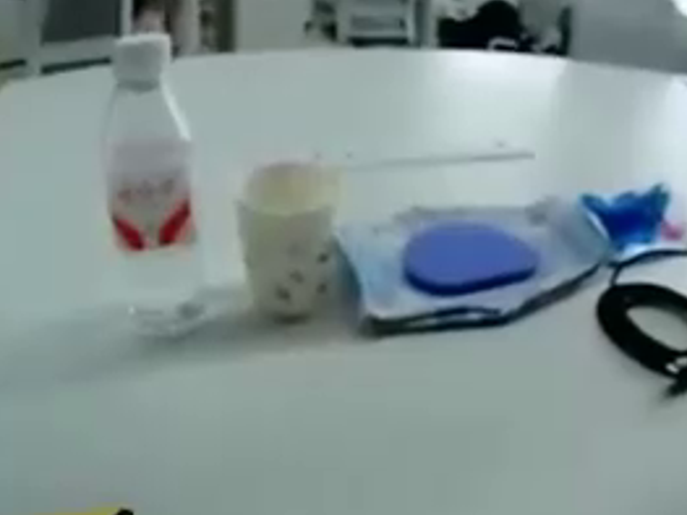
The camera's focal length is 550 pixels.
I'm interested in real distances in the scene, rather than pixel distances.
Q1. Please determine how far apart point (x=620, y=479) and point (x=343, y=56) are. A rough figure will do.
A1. 0.97 m.

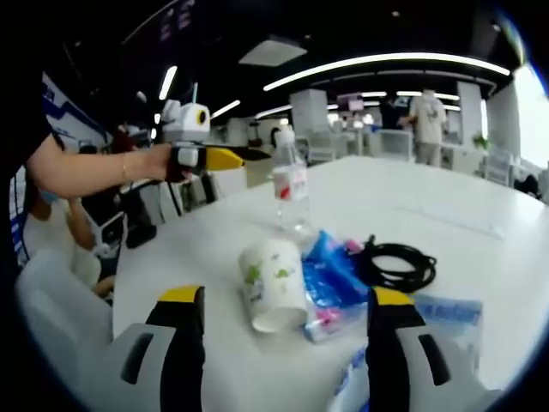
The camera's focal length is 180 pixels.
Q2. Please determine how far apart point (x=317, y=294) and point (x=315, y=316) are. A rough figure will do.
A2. 0.03 m.

